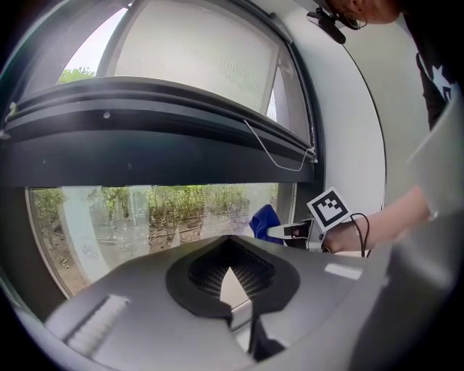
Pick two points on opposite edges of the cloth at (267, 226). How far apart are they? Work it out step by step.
Physical size ≈ 7.2 cm
Opposite edges: (253, 233), (279, 222)
Size in the image = √((279 - 253)² + (233 - 222)²) = 28 px
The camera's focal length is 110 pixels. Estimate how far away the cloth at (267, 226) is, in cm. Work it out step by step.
Distance = focal length · physical size / size in the image = 110 · 7.2 / 28 = 28.3 cm
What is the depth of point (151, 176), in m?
0.112
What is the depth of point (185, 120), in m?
0.115
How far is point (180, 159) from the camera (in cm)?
13.0
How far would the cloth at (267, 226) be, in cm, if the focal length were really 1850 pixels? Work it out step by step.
Distance = focal length · physical size / size in the image = 1850 · 7.2 / 28 = 475.7 cm
